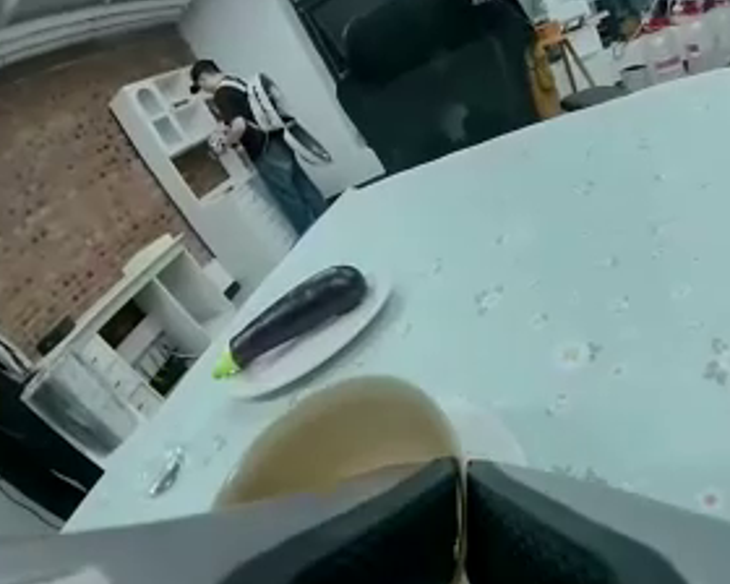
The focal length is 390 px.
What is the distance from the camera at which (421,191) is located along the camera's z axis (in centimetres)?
52.9

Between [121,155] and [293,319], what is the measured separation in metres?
3.429

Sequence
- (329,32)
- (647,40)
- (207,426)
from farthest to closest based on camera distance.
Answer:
(329,32), (647,40), (207,426)

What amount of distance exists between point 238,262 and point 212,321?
729 mm

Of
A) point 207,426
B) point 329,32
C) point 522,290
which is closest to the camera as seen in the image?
point 522,290

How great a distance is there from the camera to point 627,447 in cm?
13.4

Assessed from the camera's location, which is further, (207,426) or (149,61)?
(149,61)

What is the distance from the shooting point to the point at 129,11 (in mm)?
2709

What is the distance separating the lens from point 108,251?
2.812 metres

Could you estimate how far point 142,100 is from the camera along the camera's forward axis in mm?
2948

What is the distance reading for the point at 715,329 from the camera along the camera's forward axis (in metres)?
0.140

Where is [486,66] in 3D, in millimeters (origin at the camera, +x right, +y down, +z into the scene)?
(276, -554, 843)

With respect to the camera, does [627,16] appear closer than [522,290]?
No

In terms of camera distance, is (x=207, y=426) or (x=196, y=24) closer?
(x=207, y=426)

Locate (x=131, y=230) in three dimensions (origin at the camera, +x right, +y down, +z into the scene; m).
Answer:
(-1.829, -0.449, 2.976)

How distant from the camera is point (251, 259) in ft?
11.116

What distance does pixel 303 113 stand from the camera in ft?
12.160

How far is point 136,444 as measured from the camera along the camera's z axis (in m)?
0.400

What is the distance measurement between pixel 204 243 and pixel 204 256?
113 mm

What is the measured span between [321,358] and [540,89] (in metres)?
1.752

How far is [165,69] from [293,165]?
174.1cm

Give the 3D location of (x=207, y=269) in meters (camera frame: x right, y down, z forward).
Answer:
(-1.361, -0.180, 3.419)

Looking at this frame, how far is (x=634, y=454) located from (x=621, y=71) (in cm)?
331.2
